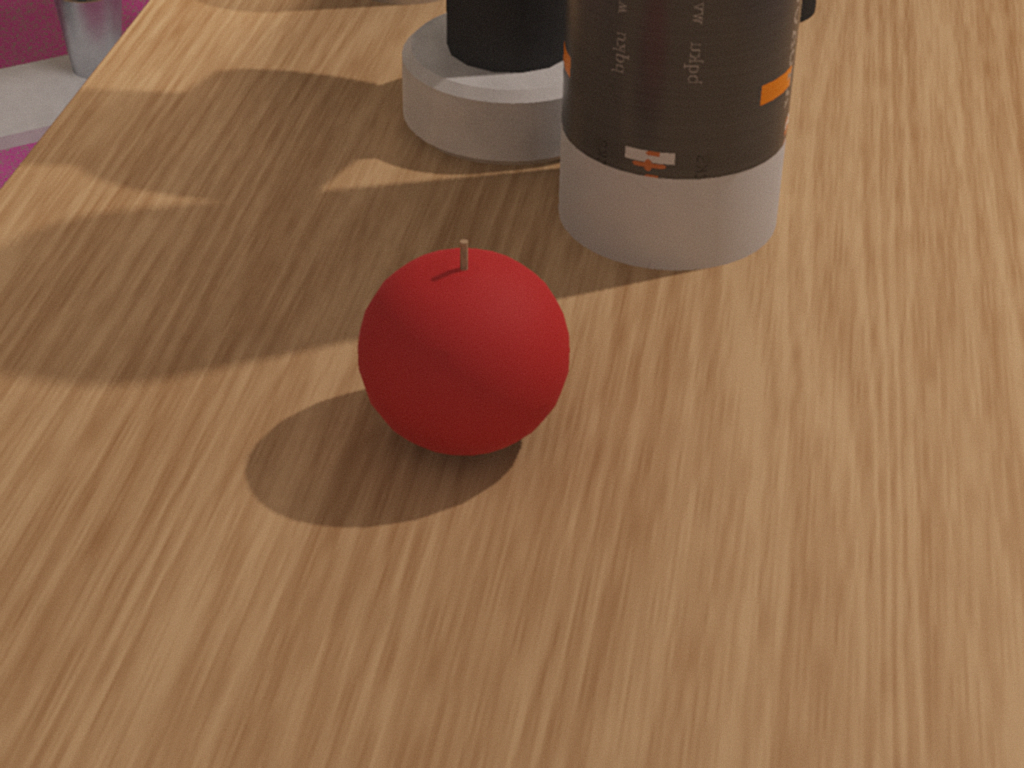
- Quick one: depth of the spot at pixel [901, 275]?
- 71.6 centimetres
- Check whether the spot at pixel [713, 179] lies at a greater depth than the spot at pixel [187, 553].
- yes
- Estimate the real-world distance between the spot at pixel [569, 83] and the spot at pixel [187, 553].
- 24.2 centimetres
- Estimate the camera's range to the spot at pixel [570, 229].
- 73.5 centimetres
